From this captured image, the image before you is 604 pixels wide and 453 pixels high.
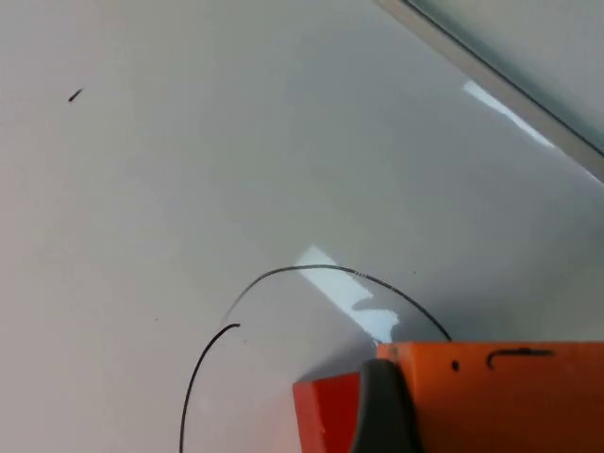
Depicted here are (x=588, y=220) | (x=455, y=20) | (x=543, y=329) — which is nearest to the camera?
(x=543, y=329)

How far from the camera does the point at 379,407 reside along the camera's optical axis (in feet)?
0.307

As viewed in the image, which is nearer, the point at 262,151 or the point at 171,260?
the point at 171,260

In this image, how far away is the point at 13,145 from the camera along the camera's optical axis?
10.10 inches

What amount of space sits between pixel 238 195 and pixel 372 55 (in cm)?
10.4

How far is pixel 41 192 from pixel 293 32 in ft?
0.470

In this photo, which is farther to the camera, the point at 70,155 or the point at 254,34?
the point at 254,34

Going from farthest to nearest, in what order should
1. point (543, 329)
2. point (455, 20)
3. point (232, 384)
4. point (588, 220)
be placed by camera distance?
1. point (455, 20)
2. point (588, 220)
3. point (543, 329)
4. point (232, 384)

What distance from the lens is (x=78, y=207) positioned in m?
0.253

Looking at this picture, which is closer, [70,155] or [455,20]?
[70,155]

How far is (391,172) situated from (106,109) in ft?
0.446

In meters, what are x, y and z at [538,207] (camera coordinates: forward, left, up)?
(0.286, -0.114, 0.015)

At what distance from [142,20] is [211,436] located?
0.196 m

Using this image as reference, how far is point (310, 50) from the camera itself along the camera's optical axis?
29.2cm

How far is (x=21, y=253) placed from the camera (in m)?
0.244

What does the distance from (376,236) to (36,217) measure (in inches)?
5.87

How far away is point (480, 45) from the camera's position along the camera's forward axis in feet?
1.038

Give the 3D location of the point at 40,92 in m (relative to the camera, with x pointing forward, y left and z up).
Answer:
(0.265, 0.120, 0.066)

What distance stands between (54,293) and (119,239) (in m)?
0.034

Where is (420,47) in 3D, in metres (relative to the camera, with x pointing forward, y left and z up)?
(0.303, -0.060, 0.099)

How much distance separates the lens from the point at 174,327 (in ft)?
0.799

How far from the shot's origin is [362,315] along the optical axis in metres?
0.256

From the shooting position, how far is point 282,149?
27.4cm
